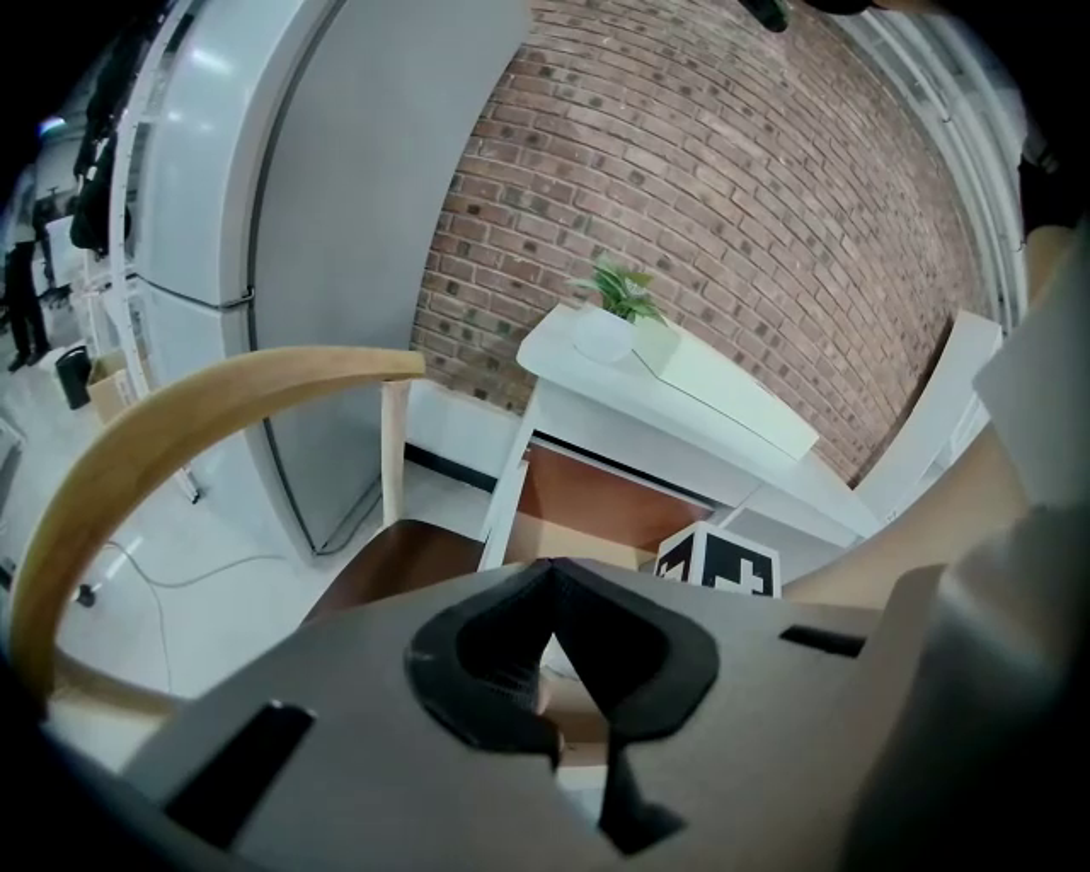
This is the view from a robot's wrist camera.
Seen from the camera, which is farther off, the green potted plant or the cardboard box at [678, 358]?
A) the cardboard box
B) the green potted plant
A
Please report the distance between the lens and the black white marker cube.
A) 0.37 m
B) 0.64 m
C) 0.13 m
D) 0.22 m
C
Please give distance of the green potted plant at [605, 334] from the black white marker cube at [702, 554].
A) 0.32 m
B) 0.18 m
B
